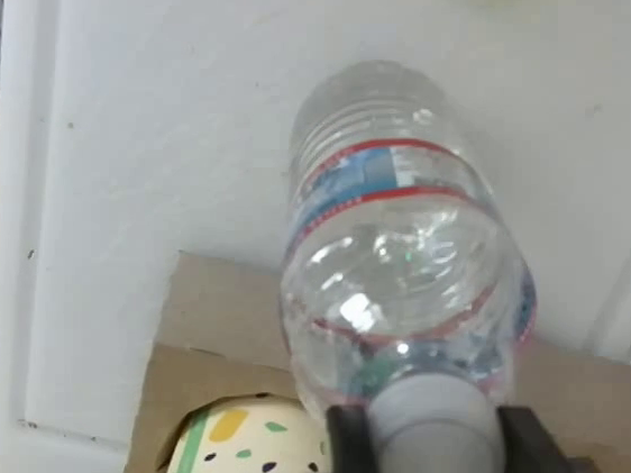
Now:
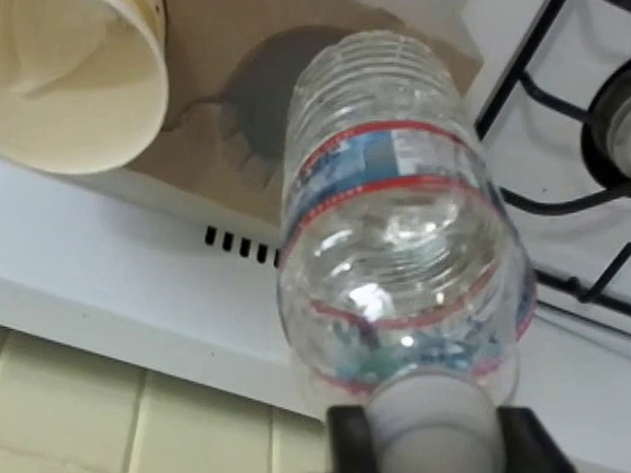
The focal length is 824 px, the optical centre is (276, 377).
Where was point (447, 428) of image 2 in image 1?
moved
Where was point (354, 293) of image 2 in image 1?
moved
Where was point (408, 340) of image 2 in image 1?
moved
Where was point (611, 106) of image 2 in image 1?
out of view
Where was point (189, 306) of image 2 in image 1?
out of view
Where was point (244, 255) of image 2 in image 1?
out of view
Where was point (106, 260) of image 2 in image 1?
out of view
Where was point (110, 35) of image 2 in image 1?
out of view
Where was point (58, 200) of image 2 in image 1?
out of view
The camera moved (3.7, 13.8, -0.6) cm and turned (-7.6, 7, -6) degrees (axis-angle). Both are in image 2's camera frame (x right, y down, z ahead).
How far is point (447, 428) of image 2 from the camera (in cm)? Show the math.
Same point in image 1: it moved, so can't triangulate
Estimated depth ≈ 15.4 cm
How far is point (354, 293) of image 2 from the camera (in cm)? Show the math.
Same point in image 1: it moved, so can't triangulate
Estimated depth ≈ 18.6 cm
